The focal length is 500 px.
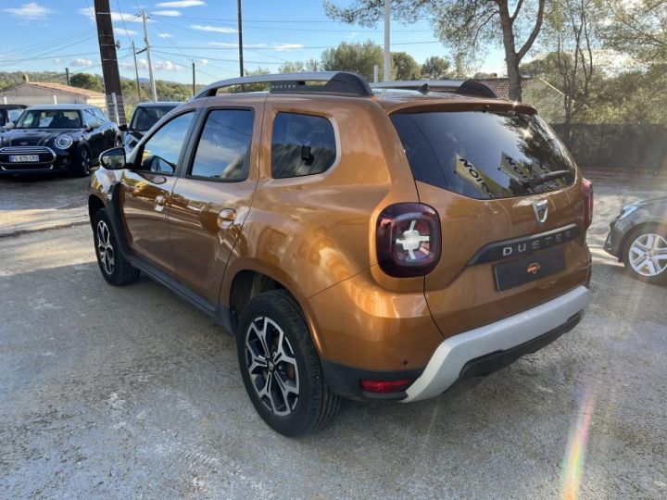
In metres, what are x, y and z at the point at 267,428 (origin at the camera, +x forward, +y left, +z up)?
(2.67, 0.35, -0.95)

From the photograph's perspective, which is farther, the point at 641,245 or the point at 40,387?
the point at 641,245

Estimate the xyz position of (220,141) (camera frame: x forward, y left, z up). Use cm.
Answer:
(309, 70, 67)

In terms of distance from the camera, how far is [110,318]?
409cm

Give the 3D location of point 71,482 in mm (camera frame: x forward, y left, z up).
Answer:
(2262, 1186, -1056)

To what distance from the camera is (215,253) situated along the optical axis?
9.51ft

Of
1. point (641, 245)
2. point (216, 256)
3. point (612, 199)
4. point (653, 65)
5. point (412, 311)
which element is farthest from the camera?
point (653, 65)

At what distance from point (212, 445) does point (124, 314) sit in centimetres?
205

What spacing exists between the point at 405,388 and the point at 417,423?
0.69m

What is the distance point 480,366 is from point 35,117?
12.7 meters

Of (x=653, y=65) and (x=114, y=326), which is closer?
(x=114, y=326)

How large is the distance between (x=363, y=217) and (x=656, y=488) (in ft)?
5.85

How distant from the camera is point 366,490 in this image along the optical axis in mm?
2223

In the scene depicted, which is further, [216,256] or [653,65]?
[653,65]

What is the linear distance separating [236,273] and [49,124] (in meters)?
11.3

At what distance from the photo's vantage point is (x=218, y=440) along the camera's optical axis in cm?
256

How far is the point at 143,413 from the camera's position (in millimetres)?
2783

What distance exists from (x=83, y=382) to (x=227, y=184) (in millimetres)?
1543

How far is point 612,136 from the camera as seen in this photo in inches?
677

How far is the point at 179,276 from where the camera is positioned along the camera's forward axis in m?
3.48

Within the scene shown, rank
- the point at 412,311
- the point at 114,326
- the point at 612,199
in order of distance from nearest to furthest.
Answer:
1. the point at 412,311
2. the point at 114,326
3. the point at 612,199

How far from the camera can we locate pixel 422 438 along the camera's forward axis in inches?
102

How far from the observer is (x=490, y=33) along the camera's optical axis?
58.0ft
